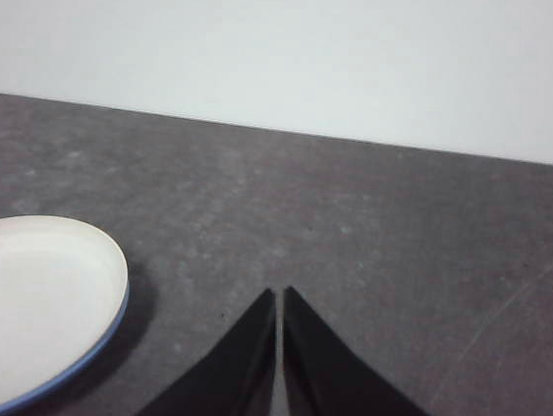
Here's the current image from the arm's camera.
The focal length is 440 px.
Question: What distance is the point at x=246, y=141 from the camera at, in cm? Leave out the unit.
Answer: 72.2

Question: Verify: the point at x=184, y=321 has smaller depth from the camera than the point at x=97, y=383. Yes or no?
Answer: No.

Question: Find the distance between the point at x=481, y=69 and the camera. (in cm) Leave out the unit.
Answer: 64.1

Question: Need depth of the point at x=514, y=394 from the camera. (in cm) Leave out the unit.
Answer: 32.9

Question: Judge whether the point at x=34, y=281 lies more than 20 centimeters away from the camera. Yes or no?
Answer: Yes.

Question: How far is the point at x=97, y=383 located from the point at x=514, y=394, in cm? Leave out the unit.
Answer: 30.2

